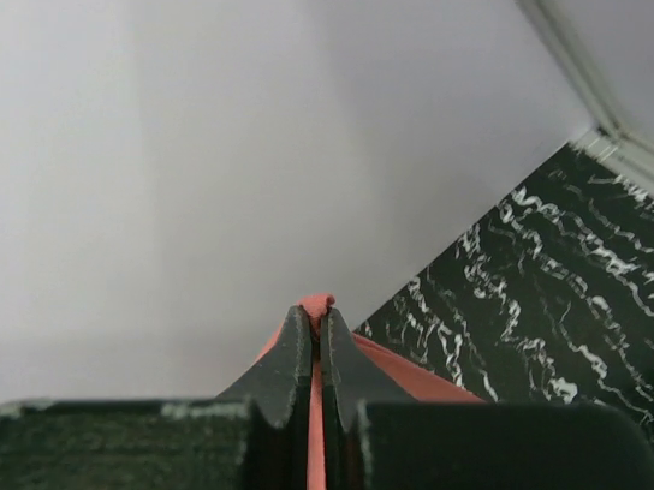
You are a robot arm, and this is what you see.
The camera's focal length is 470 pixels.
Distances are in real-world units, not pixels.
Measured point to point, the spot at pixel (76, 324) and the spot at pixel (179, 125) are 0.421 meters apart.
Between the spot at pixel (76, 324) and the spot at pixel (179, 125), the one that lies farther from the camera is the spot at pixel (76, 324).
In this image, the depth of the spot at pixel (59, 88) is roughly 0.604 meters.
